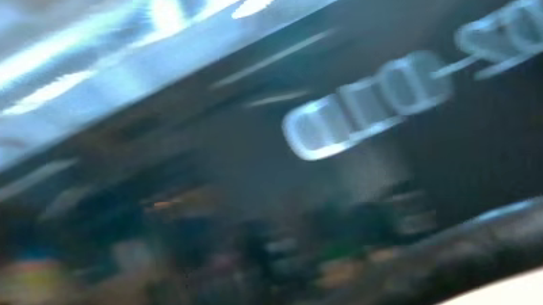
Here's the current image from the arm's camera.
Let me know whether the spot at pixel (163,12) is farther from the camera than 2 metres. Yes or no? No
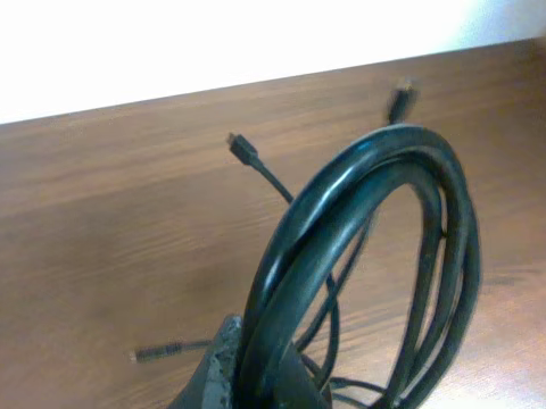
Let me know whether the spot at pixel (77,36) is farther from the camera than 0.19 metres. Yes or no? Yes
